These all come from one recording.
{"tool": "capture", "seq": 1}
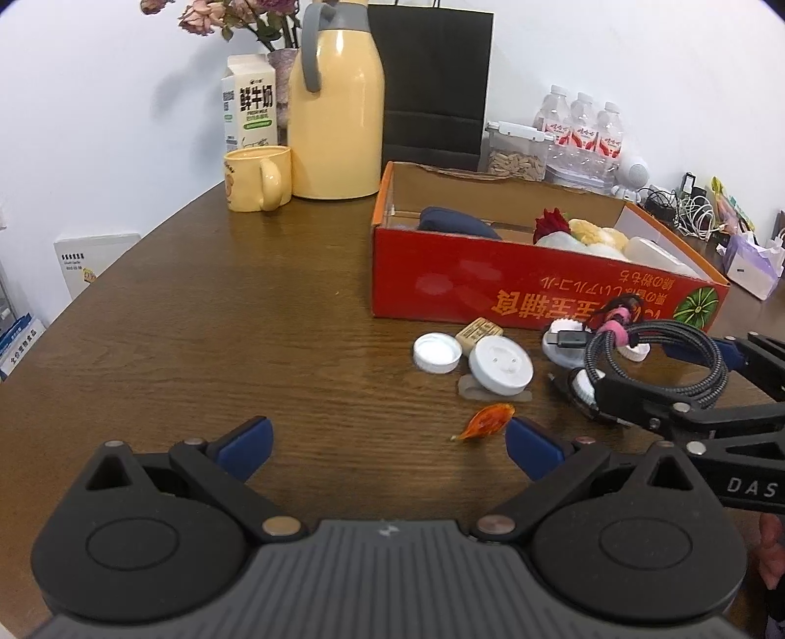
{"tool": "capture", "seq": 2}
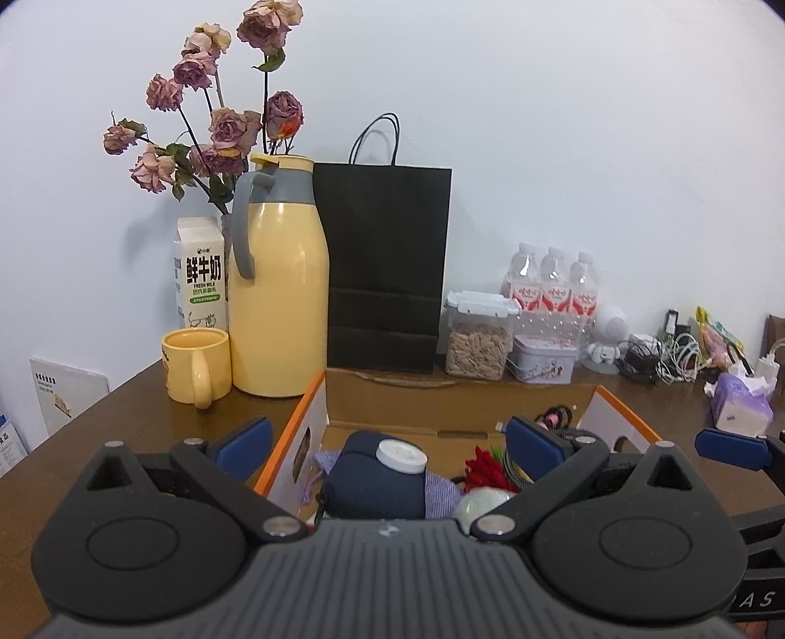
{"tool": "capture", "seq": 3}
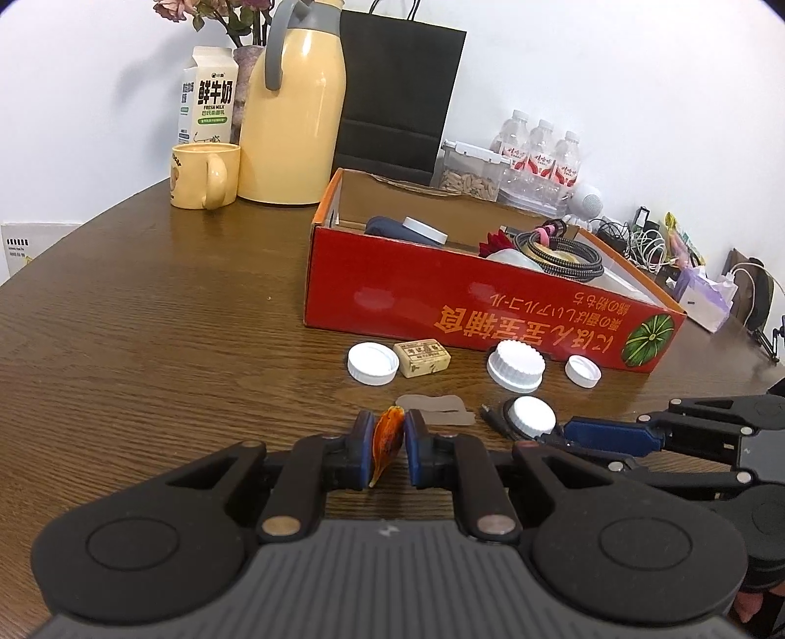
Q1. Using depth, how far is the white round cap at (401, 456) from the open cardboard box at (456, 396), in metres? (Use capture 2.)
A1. 0.140 meters

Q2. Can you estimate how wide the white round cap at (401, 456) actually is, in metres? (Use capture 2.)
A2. 0.040 meters

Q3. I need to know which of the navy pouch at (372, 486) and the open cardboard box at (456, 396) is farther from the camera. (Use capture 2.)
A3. the open cardboard box

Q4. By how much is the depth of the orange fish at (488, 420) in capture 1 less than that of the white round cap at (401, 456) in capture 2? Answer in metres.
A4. 0.088 meters

